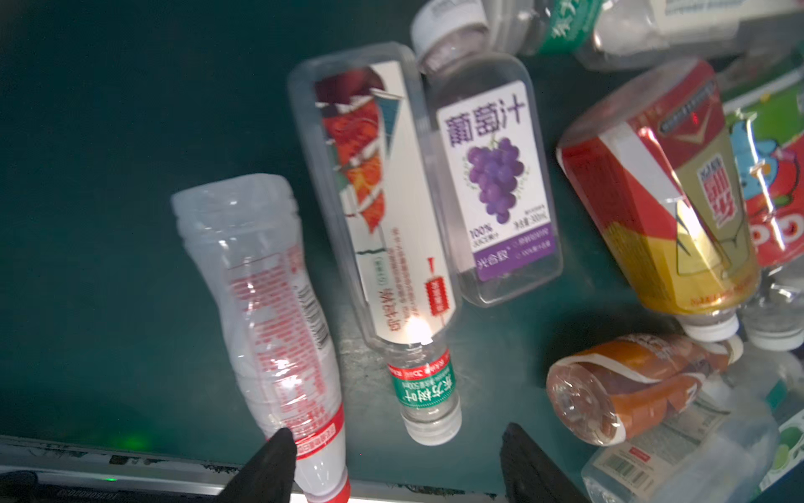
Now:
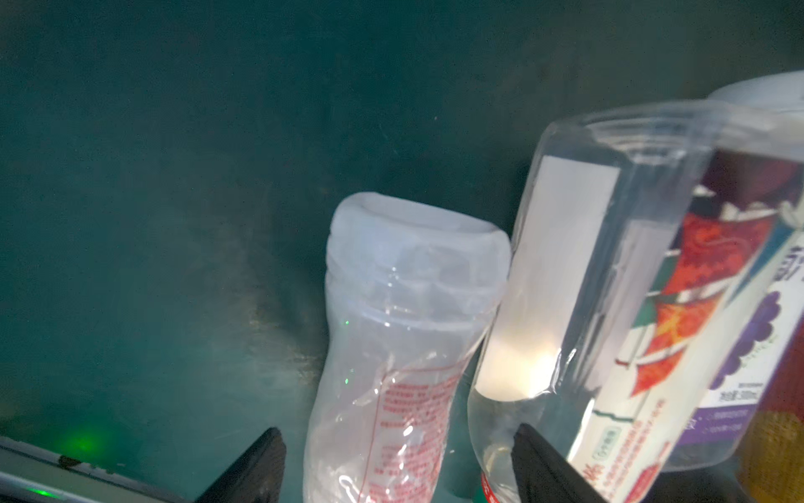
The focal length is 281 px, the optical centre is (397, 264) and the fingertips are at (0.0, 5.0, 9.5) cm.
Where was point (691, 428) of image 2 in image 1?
[506, 257]
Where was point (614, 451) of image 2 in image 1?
[389, 275]
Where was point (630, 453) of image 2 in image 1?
[402, 272]
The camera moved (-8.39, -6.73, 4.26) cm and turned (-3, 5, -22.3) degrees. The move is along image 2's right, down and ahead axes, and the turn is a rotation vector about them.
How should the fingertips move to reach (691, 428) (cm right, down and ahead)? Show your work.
Same point in image 1: (506, 257)
Lens distortion: small
Without the rotation = (506, 257) rotated by (3, -5, 22.3) degrees = (477, 279)
Disparity in x = 477 - 691 = -214 px
Pixels from centre = 477 - 397 = 80 px
Depth = (focal length × move right - pixels from centre × move ahead) / disparity = (281 × (-8.39) - 80 × 4.26) / (-214) = (-2357.59 - 340.8) / (-214) = -2698.39 / (-214) = 12.6 cm
Right of the camera ≈ 13.3 cm
Down from the camera ≈ 6.8 cm
Offset = (right, down, depth) - fingertips = (13.3, 6.8, 12.6) - (0.0, 5.0, 9.5) = (13.3, 1.8, 3.1) cm
Is that point where the fingertips would close? no
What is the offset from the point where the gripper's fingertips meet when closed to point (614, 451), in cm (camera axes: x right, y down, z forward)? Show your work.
Same point in image 1: (389, 275)
Lens distortion: small
Without the rotation = (389, 275) rotated by (3, -5, 22.3) degrees = (364, 252)
Disparity in x = 364 - 614 = -250 px
Pixels from centre = 364 - 397 = -33 px
Depth = (focal length × move right - pixels from centre × move ahead) / disparity = (281 × (-8.39) - (-33) × 4.26) / (-250) = (-2357.59 - (-140.58)) / (-250) = -2217.01 / (-250) = 8.9 cm
Right of the camera ≈ 6.9 cm
Down from the camera ≈ 5.5 cm
Offset = (right, down, depth) - fingertips = (6.9, 5.5, 8.9) - (0.0, 5.0, 9.5) = (6.9, 0.5, -0.6) cm
Is that point where the fingertips would close? no
